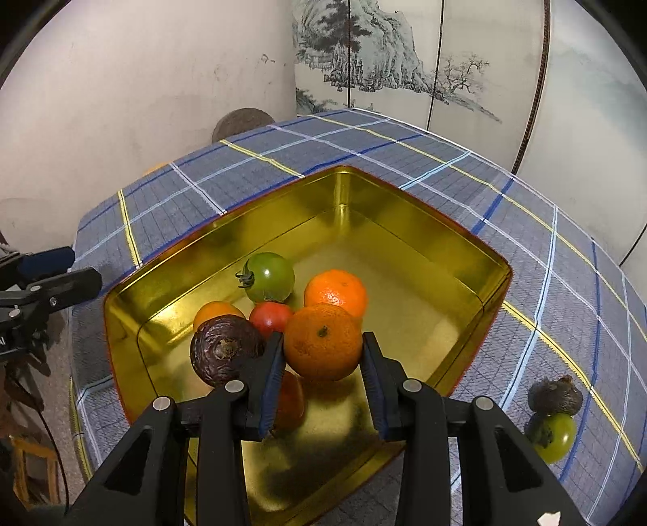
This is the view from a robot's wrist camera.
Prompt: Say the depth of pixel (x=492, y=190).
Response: It's 29.7 cm away.

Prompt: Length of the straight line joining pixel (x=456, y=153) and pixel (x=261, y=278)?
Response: approx 43.3 cm

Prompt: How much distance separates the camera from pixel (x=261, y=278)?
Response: The camera is 15.5 cm from pixel (x=261, y=278).

